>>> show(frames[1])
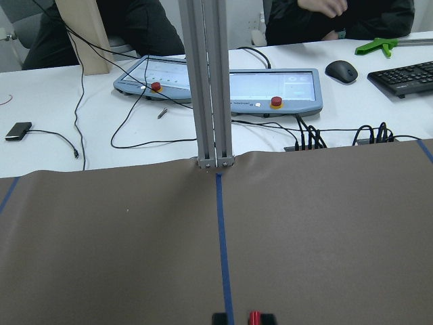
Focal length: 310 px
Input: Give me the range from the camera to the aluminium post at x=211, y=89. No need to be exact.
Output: 484 mm
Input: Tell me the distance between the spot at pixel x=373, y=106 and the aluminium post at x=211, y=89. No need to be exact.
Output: 601 mm
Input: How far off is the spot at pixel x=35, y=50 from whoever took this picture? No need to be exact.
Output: 1273 mm
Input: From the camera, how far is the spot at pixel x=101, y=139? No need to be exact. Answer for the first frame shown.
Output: 865 mm
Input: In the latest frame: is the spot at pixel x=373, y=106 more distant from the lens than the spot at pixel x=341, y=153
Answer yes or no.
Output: yes
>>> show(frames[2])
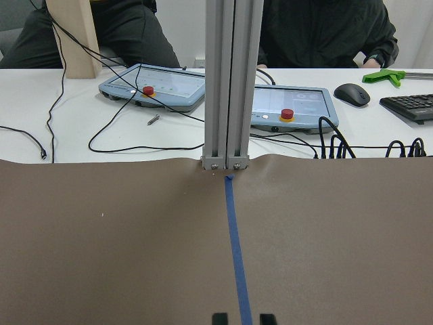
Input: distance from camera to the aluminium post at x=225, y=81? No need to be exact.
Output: 381 mm
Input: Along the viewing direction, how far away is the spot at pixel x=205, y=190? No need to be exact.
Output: 428 mm
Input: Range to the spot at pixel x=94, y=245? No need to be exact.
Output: 351 mm
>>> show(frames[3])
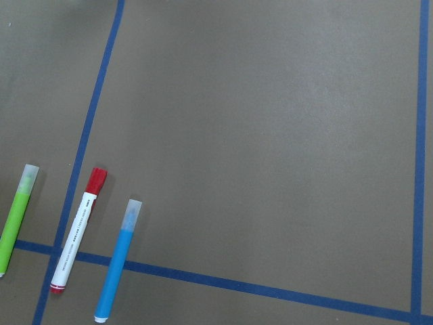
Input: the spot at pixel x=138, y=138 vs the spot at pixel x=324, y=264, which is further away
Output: the spot at pixel x=138, y=138
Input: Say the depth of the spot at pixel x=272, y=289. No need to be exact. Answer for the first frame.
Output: 429 mm
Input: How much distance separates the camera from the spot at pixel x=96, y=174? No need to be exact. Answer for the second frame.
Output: 453 mm
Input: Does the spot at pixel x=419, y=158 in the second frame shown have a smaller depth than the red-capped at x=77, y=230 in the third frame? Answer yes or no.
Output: no
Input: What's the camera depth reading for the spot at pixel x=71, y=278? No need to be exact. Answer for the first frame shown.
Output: 461 mm
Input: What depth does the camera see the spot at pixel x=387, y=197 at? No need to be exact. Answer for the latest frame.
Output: 345 mm
